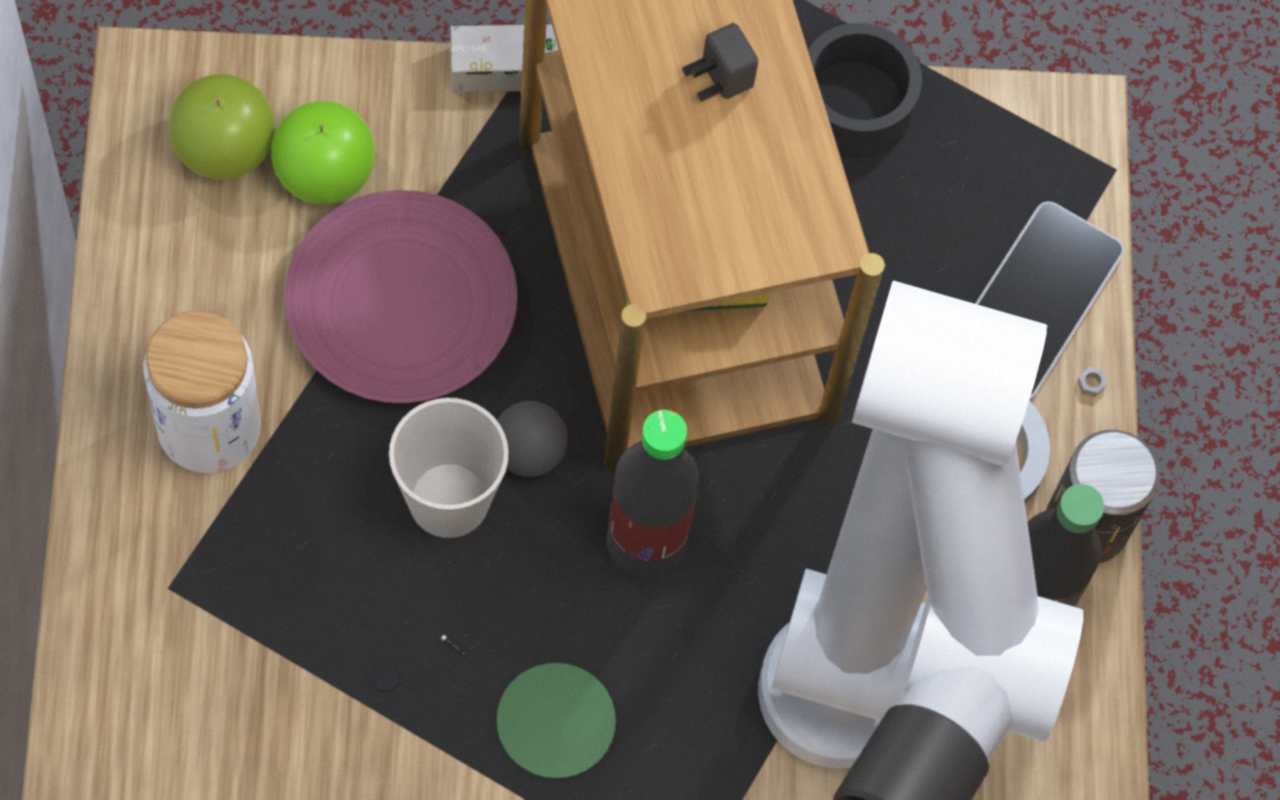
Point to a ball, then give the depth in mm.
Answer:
(533, 438), 2460 mm

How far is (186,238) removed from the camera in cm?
256.5

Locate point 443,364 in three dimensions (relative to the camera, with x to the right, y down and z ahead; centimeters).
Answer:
(-15.0, -2.7, 252.8)

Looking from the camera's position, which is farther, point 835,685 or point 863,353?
point 863,353

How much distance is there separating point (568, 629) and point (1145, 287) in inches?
43.21

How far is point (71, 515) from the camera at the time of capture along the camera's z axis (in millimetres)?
2477

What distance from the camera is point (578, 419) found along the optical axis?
2.53 metres

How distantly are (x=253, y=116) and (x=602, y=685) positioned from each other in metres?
0.51

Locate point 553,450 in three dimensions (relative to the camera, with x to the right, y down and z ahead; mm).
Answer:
(-65, 38, 2468)

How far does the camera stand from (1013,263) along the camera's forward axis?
258.5 centimetres

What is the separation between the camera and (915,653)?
211.7cm

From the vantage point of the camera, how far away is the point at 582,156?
2.44m

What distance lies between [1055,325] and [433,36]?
1.06m

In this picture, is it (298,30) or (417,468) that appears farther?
(298,30)

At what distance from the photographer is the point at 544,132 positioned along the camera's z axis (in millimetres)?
2614

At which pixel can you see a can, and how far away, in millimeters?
(1115,481), 2400 millimeters

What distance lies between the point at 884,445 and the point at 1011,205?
0.61 meters

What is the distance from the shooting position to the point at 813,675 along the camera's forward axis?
2316 millimetres

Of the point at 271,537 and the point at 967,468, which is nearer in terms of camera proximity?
the point at 967,468
